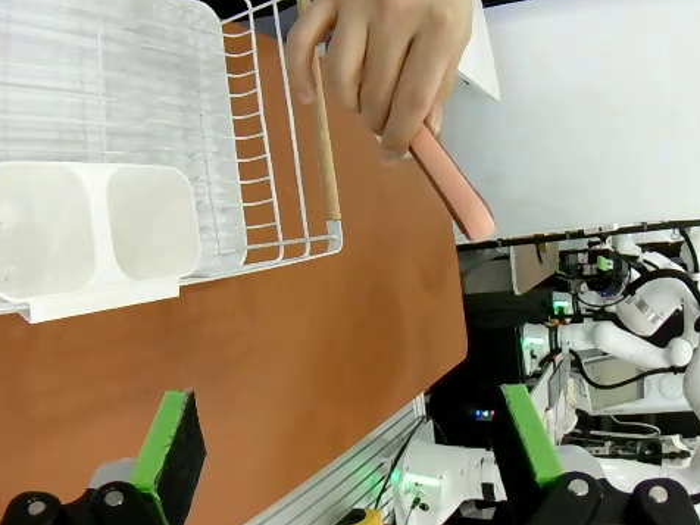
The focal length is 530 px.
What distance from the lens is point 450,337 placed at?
1.122 metres

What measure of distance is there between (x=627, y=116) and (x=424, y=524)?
4.420 ft

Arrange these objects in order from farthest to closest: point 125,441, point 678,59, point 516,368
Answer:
point 516,368, point 678,59, point 125,441

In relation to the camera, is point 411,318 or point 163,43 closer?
point 163,43

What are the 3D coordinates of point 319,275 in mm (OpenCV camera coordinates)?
(-41, 18, 722)

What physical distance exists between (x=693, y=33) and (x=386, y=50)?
167.4 cm

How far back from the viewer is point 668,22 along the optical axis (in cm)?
141.4

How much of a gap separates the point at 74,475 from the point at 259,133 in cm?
44.2

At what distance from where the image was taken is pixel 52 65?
396mm

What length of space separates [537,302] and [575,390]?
92.6 centimetres

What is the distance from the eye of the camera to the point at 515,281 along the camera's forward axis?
1931 mm

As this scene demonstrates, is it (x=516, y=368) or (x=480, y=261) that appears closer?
(x=516, y=368)

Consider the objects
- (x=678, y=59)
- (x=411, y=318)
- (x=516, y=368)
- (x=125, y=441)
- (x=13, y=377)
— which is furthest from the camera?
(x=516, y=368)

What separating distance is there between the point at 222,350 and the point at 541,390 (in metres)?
1.866

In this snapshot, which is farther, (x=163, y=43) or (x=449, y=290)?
(x=449, y=290)

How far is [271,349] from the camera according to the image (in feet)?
2.045

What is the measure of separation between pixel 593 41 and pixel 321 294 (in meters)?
1.411

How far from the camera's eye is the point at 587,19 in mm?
1545

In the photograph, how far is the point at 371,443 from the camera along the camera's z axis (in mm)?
973

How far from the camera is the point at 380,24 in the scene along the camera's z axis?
0.928 ft

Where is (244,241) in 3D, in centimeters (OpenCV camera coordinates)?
(-11.8, -2.3, 59.1)

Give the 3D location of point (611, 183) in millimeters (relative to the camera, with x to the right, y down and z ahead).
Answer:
(838, -252, 1560)

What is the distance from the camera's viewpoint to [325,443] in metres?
0.695
